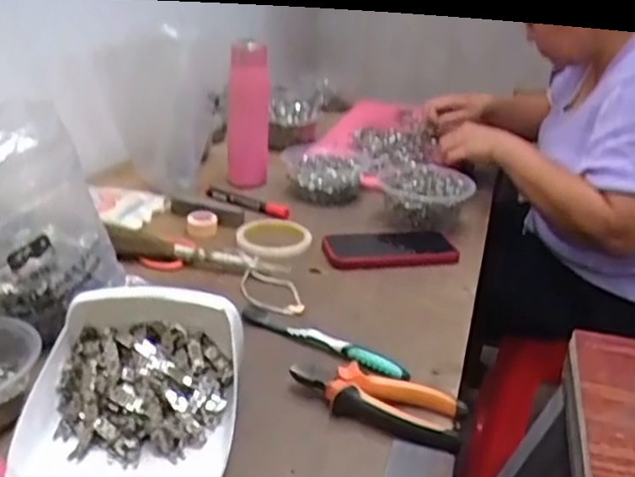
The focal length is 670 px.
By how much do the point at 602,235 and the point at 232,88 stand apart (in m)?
0.622

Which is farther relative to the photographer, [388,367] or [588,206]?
[588,206]

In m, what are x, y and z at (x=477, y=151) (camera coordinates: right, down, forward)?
(0.283, -0.154, 1.188)

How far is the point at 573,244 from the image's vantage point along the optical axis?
3.625ft

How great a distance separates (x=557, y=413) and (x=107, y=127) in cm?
73.9

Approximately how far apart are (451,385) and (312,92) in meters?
1.073

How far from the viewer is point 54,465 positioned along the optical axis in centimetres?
48.1

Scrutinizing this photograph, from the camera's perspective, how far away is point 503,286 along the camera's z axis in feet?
4.239

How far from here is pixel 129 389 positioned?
522mm

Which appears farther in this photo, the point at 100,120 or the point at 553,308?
the point at 553,308

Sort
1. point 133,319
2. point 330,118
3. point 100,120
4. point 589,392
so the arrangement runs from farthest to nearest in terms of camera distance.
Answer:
point 330,118, point 100,120, point 589,392, point 133,319

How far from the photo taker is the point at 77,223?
0.640 meters

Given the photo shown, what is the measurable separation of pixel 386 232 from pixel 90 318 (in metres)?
0.461

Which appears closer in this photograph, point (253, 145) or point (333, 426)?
point (333, 426)

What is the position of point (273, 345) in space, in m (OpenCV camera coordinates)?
(-0.043, 0.103, 0.650)

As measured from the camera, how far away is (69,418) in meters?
0.517

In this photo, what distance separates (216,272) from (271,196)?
30.2 centimetres

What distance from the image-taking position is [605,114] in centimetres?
110.1

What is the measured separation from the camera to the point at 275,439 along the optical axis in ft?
1.744

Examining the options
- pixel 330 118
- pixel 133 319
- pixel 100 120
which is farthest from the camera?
pixel 330 118

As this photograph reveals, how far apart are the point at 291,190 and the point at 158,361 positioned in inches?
21.66

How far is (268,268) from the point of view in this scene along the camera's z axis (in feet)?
2.552

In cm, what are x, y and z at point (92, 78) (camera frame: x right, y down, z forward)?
(-32.4, -22.9, 96.5)
